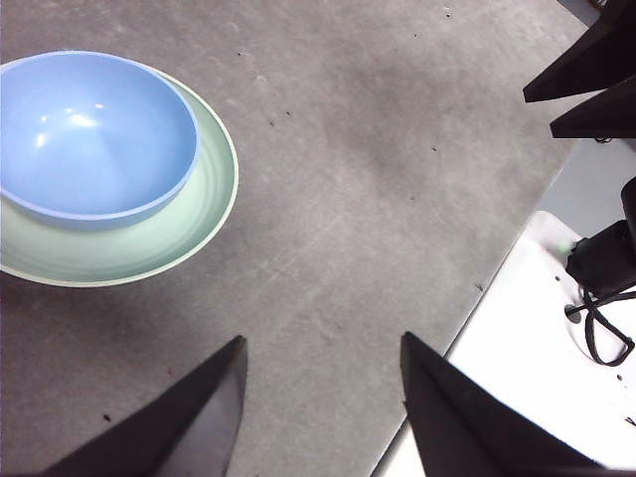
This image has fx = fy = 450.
Q1. How far to go forward till I'm level with the bowl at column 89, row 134? In cm, please. Roughly is fine. Answer in JSON.
A1. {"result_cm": 22}

Q2. What's the remaining forward stroke to the plate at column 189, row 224? In cm, please. Roughly is fine. Answer in JSON.
A2. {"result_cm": 19}

Q3. How far do the fingertips need to slide left or right to match up with the bowl? In cm, please. Roughly is fine. Answer in JSON. Use signs: + is right.
A3. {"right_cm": -17}

Q4. Is the plate found on the right side of the jaws from the camera's view? Answer in JSON.
A4. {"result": false}

